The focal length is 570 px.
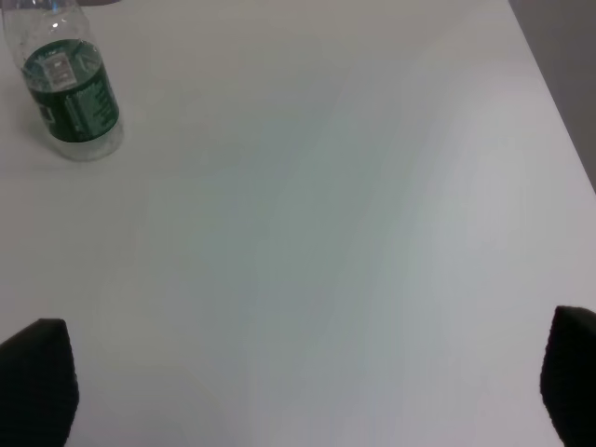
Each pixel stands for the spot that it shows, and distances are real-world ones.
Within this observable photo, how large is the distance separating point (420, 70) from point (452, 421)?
34.4 cm

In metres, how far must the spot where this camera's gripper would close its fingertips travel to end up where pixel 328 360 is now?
0.245

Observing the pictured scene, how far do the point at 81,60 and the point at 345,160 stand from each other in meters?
0.212

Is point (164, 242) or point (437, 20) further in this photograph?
point (437, 20)

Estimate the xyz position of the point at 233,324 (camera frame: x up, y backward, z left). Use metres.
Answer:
(-0.065, -0.369, 0.043)

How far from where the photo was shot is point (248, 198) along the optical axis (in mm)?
437

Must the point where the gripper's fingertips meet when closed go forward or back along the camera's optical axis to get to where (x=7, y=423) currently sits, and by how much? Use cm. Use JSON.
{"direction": "back", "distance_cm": 2.6}

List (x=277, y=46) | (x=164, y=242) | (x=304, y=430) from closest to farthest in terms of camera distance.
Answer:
1. (x=304, y=430)
2. (x=164, y=242)
3. (x=277, y=46)

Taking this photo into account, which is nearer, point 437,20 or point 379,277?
point 379,277

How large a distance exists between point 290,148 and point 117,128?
0.450 feet

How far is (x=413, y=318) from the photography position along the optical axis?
0.382m

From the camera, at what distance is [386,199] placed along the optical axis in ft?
1.469

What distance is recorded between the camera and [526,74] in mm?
564

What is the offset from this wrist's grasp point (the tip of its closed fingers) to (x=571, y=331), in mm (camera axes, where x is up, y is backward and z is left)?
(9, 8, -51)

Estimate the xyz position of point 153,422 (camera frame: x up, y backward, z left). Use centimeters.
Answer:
(-11.3, -32.7, 8.4)

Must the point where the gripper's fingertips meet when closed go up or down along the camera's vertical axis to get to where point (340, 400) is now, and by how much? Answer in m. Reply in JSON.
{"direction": "down", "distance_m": 0.076}

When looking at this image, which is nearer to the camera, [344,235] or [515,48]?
[344,235]

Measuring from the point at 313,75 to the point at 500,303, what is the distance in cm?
27.2

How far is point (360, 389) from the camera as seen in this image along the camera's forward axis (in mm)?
348

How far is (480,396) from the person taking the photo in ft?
1.154

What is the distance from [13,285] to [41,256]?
26mm

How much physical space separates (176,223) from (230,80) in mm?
172

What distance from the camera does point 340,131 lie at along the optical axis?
49.3 cm

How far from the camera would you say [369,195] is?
449mm

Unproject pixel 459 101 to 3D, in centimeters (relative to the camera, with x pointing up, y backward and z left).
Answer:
(11.5, -53.0, -14.8)

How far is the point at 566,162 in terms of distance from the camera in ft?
1.601

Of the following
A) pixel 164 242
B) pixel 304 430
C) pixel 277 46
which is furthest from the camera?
pixel 277 46
